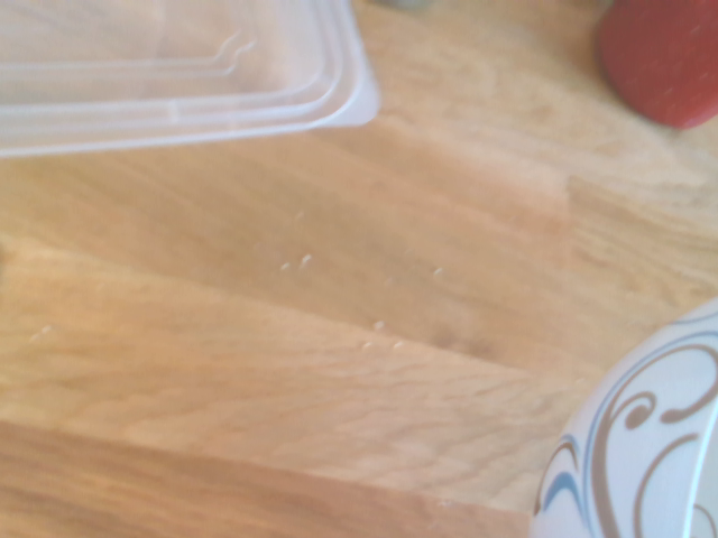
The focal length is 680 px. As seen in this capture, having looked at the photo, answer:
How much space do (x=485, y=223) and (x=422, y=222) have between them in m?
0.029

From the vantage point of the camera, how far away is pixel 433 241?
24.8cm

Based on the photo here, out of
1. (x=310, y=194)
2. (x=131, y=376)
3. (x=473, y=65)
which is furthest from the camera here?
(x=473, y=65)

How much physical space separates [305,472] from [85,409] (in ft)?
0.201

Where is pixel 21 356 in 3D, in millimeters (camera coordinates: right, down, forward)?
(-85, 23, 172)

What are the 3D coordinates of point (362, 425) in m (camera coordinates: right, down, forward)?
(0.000, 0.049, 0.206)

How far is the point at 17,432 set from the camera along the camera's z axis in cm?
16.5

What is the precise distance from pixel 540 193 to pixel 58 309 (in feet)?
0.624

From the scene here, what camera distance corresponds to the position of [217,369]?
192 mm

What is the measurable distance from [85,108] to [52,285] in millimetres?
57

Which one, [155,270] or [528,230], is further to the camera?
[528,230]

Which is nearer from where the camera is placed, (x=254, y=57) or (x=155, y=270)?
(x=155, y=270)

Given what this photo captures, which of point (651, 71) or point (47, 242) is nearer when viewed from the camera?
point (47, 242)

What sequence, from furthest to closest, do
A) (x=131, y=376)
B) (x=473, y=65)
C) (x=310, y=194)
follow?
(x=473, y=65), (x=310, y=194), (x=131, y=376)

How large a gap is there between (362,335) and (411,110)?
0.330ft

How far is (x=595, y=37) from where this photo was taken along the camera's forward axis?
35.0 cm

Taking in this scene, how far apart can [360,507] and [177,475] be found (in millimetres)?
53

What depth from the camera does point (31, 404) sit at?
168 millimetres

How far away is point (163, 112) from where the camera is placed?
0.710 feet

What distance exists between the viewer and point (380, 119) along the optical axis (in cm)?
26.1

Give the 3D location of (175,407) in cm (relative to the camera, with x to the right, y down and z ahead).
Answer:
(-5.0, 3.9, 18.3)

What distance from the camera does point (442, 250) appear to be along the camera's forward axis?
24.8cm

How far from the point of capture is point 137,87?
216 mm
